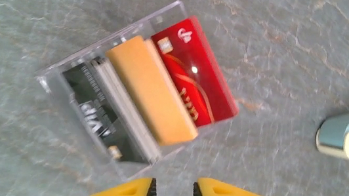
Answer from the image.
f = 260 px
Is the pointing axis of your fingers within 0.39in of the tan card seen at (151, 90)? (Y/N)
N
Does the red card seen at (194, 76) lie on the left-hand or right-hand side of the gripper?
right
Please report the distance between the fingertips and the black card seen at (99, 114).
4.7in
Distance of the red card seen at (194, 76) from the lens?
7.9in
